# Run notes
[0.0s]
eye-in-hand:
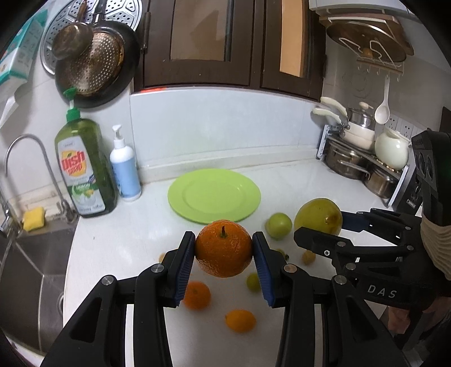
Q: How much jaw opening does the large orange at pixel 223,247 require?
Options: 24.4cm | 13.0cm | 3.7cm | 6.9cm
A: 3.7cm
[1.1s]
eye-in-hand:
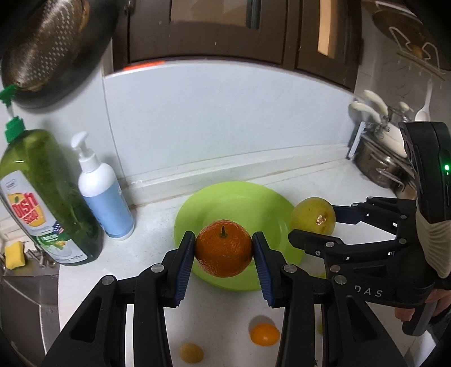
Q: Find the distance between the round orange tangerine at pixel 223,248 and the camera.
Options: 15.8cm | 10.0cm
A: 10.0cm
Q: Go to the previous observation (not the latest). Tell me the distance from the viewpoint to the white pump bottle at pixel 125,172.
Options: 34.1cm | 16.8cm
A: 34.1cm
